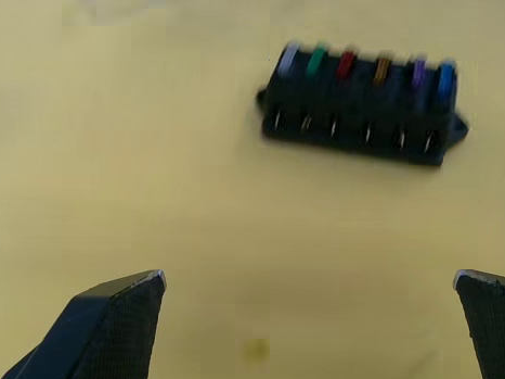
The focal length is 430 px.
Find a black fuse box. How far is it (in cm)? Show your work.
Location: (384, 108)
Endpoints: (358, 151), (368, 59)
Size in the image = √((368 - 358)² + (151 - 59)²) = 93 px
Physical size ≈ 4.7 cm
Depth = focal length · physical size / size in the image = 430 · 4.7 / 93 = 21.7 cm
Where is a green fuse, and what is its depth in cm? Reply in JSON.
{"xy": [311, 70], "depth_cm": 21.2}
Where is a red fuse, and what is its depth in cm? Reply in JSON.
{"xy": [348, 59], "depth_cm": 21.2}
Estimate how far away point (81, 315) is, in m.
0.069
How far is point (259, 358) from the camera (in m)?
0.141
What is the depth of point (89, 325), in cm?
6.7
